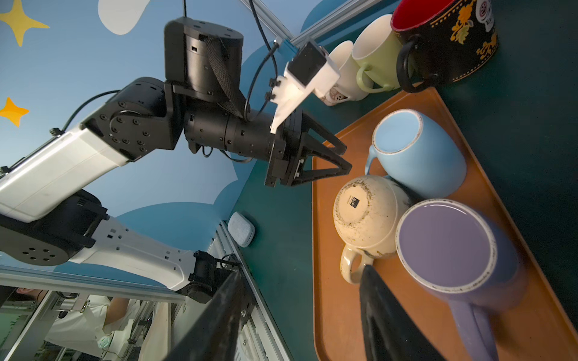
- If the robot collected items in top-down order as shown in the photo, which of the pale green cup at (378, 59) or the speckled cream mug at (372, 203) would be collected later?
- The speckled cream mug.
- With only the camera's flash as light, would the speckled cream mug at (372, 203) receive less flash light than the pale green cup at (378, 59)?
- No.
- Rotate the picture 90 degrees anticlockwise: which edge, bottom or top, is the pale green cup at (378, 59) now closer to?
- Top.
